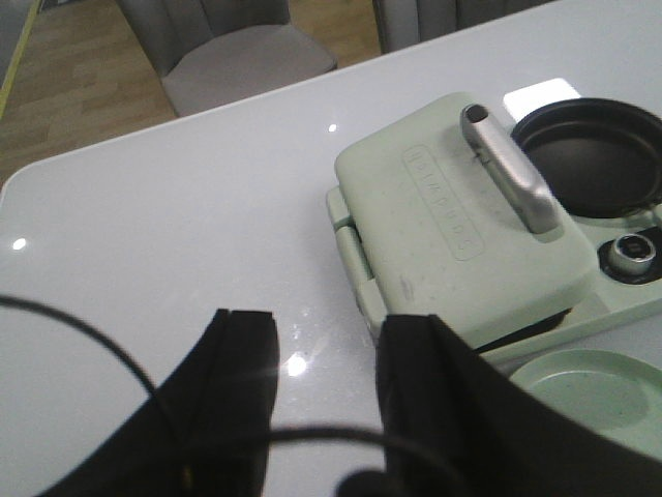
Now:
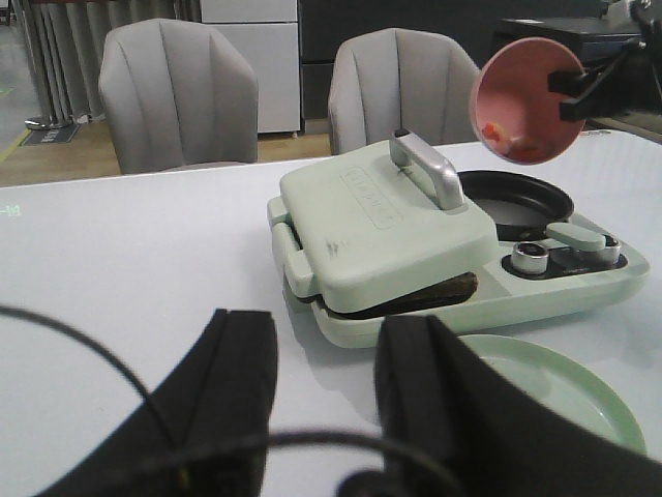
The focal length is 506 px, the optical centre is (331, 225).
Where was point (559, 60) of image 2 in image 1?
out of view
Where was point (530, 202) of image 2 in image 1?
[629, 141]
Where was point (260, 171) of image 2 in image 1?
[303, 94]
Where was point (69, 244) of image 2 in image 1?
[132, 235]
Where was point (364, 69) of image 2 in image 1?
out of view
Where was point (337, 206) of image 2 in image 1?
[406, 216]
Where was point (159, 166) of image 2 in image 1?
[188, 45]
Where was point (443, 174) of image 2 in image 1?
[533, 194]
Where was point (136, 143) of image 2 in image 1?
[158, 27]
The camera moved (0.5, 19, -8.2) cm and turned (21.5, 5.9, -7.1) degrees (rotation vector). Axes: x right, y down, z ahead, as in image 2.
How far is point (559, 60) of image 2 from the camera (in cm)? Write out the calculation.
Same point in image 1: out of view, so can't triangulate
Depth ≈ 55.0 cm
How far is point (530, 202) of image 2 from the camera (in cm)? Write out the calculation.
Same point in image 1: (629, 141)
Lens distortion: small
Without the rotation = (629, 141) rotated by (-21.5, -5.9, 7.1) degrees = (564, 366)
Shift in y = 366 - 202 = 164 px
Pixels from centre = 366 - 225 = 141 px
Depth = (focal length * move down - pixels from centre * move ahead) / shift = (506 * 19 - 141 * (-8.2)) / 164 = (9614 - (-1156.2)) / 164 = 10770.2 / 164 = 65.7 cm
